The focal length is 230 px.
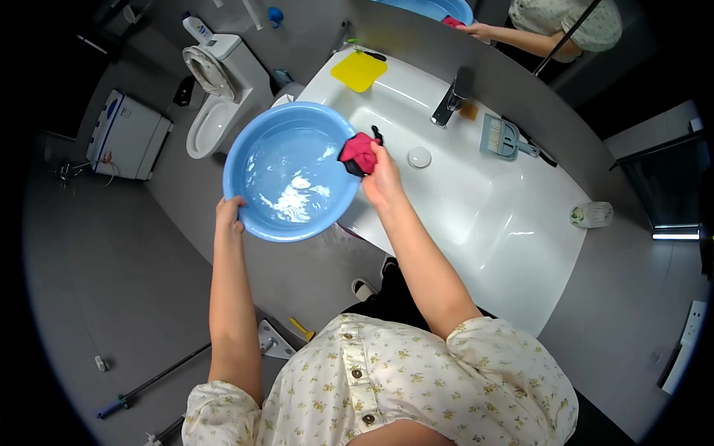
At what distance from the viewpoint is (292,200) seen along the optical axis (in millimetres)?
522

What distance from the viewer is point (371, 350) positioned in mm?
253

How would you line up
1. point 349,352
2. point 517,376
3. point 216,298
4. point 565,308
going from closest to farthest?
1. point 517,376
2. point 349,352
3. point 216,298
4. point 565,308

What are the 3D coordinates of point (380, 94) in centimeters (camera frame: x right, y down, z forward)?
(3.6, -38.6, 59.5)

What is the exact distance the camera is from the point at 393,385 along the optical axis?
201 millimetres

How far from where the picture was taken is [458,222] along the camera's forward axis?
0.656 metres

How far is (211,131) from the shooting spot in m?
1.094

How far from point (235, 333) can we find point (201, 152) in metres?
1.295

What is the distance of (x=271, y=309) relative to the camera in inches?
57.39

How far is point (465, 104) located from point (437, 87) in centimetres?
9.8

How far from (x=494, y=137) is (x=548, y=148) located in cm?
19.6

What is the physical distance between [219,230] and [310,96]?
1.488 ft

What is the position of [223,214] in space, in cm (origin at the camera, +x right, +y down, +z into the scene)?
(-29.7, -2.1, 40.0)

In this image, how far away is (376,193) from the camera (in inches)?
15.57

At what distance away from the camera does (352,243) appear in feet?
4.563

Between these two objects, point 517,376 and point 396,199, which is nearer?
point 517,376

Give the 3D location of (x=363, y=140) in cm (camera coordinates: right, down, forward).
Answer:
(-1.0, -15.6, 40.3)

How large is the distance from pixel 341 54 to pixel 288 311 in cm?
151.1

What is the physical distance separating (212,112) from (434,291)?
61.67 inches

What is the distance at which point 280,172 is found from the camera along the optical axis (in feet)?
1.736

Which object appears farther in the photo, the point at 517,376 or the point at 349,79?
the point at 349,79

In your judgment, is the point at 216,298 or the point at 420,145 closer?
the point at 216,298

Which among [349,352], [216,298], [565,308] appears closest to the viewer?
[349,352]
